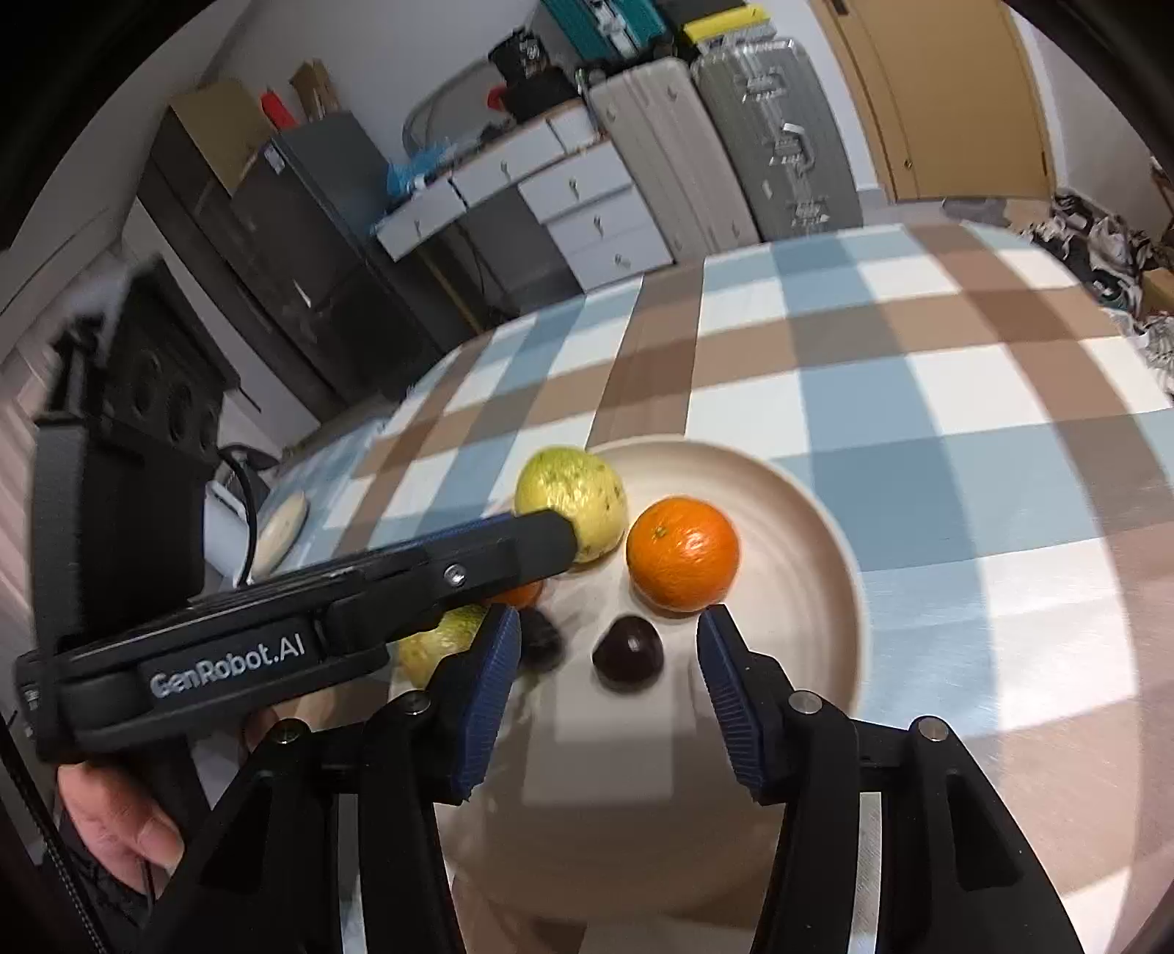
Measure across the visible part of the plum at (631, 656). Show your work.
Actual size: about 2.6 cm
Edge pixels: (602, 636), (658, 676)
Size in pixels = sqrt((658 - 602)^2 + (676 - 636)^2) = 69 px
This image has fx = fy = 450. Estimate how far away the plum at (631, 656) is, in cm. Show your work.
Distance from the camera = focal length * actual size / size in pixels = 450 * 2.6 / 69 = 17.0 cm
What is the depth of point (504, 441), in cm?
34.6
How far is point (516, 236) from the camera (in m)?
2.012
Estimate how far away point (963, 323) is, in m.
0.200
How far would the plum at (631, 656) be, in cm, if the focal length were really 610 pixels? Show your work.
Distance from the camera = focal length * actual size / size in pixels = 610 * 2.6 / 69 = 23.0 cm
